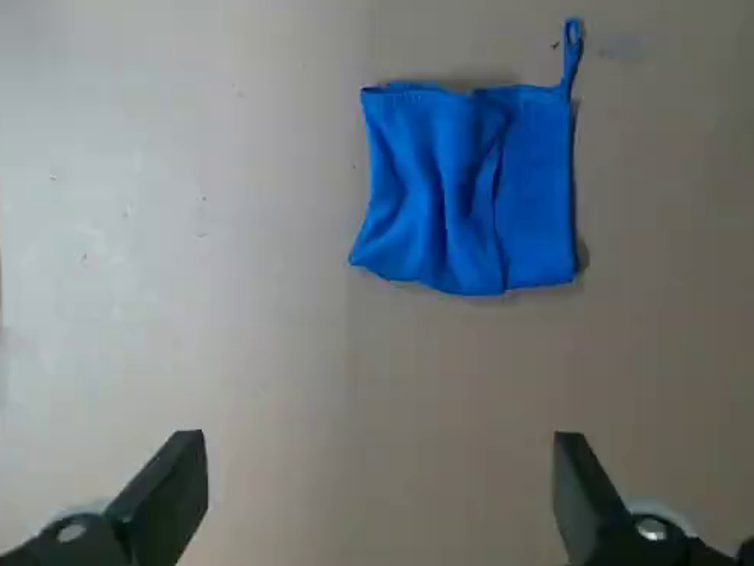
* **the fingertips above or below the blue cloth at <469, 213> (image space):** below
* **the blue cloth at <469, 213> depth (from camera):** 0.418 m
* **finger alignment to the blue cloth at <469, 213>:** 0.045 m right, 0.037 m up
